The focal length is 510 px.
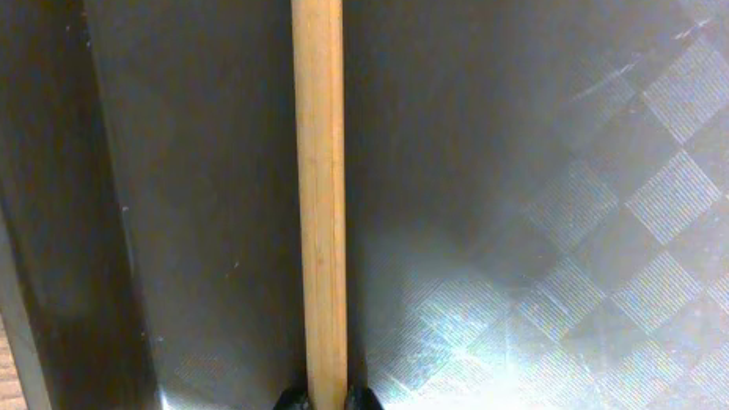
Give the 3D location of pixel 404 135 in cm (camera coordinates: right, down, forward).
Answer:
(0.6, -1.1, 8.4)

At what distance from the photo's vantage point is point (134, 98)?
3.04 inches

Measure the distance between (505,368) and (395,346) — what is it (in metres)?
0.022

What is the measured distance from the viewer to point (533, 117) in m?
0.085

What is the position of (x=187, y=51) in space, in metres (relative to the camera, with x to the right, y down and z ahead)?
(-0.027, -0.023, 0.076)

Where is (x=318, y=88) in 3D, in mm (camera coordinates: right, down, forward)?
(-7, -18, 79)

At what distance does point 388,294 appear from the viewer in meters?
0.091

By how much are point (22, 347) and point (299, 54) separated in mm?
70

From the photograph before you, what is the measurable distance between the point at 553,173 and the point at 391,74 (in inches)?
1.26

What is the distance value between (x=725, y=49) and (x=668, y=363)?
0.189 ft

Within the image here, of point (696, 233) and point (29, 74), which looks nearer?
point (29, 74)

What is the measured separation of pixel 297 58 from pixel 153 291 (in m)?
0.046

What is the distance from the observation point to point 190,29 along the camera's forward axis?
0.076 m

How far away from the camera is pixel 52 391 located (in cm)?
8.7

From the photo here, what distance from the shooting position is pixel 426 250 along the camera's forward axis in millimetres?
90

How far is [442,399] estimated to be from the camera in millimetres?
99

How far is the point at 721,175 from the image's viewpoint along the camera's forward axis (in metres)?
0.092

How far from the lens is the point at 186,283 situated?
0.086 m

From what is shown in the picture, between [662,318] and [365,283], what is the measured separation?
2.24 inches
